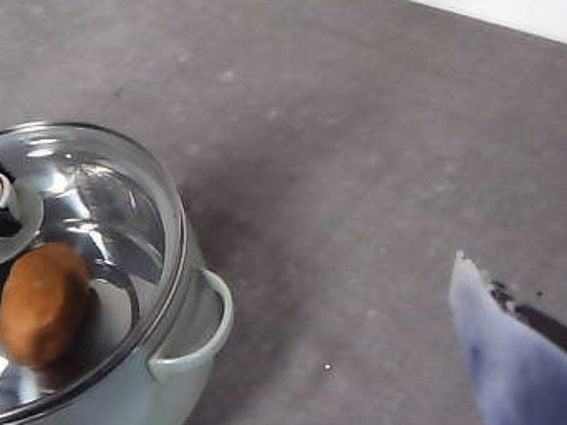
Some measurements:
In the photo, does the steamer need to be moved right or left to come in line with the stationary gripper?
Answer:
Right
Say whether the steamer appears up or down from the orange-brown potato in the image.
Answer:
Down
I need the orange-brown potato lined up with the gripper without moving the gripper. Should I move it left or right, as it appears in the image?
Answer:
Right
